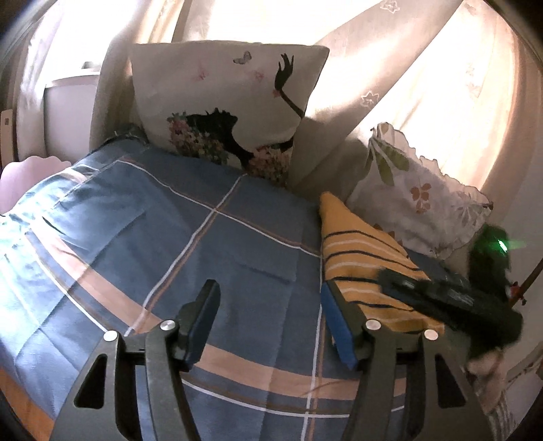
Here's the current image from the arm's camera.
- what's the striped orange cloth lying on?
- It's lying on the bed, on top of the blue bedsheet.
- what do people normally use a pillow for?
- resting their head on while sleeping
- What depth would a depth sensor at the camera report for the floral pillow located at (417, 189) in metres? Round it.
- About 0.39 meters.
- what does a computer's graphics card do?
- It renders images and video for the display.
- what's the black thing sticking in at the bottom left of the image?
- It's a black gripper finger.
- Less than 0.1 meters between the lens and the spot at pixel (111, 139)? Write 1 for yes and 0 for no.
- 0
